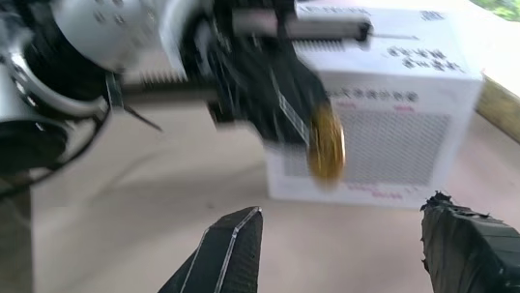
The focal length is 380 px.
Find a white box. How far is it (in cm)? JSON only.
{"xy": [404, 90], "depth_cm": 33.8}
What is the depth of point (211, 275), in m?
0.068
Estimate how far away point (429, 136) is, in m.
0.362
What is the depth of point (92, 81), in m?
0.270
